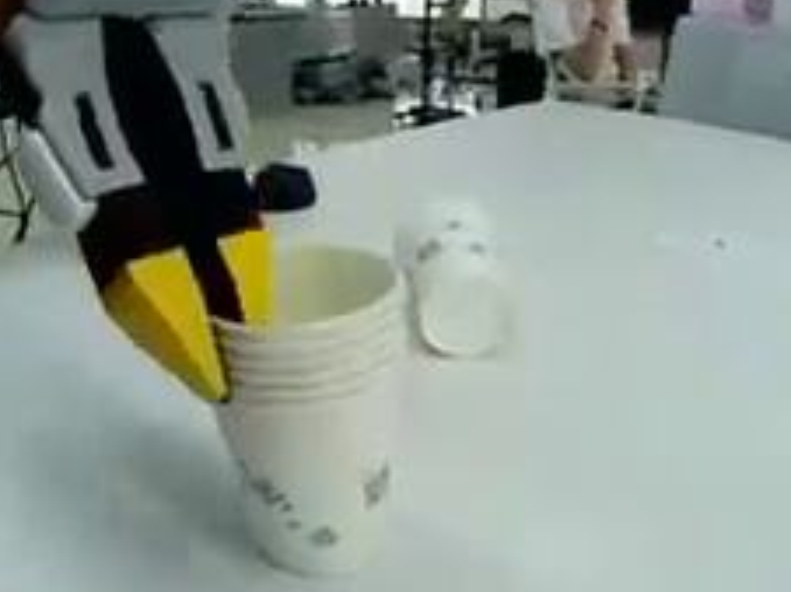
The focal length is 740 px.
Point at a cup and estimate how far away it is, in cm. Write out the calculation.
Location: (449, 250)
Edges: (435, 203), (474, 356)
Apparent size = √((474 - 435)² + (356 - 203)²) = 158 px
Physical size ≈ 9.9 cm
Distance = focal length · physical size / apparent size = 740 · 9.9 / 158 = 46.4 cm
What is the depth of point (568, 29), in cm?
216.6
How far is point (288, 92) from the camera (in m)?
5.212
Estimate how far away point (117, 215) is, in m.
0.194
